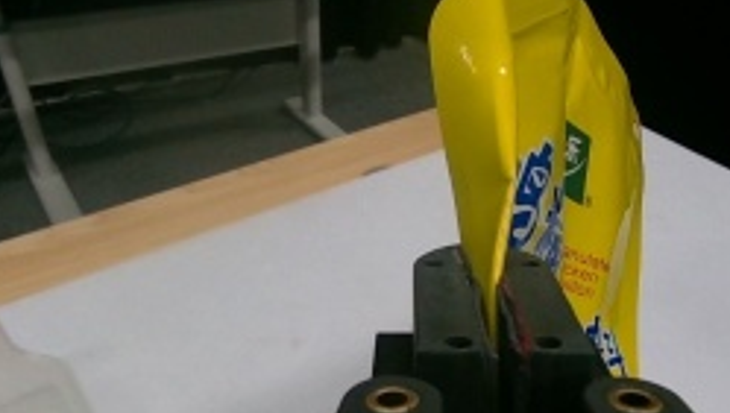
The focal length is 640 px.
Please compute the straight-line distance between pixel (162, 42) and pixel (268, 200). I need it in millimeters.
1240 mm
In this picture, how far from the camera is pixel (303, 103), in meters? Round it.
1.90 m
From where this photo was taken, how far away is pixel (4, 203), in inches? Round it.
60 in
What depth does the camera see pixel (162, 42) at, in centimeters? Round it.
160 cm
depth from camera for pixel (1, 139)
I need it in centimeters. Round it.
170 cm
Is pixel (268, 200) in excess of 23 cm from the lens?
Yes
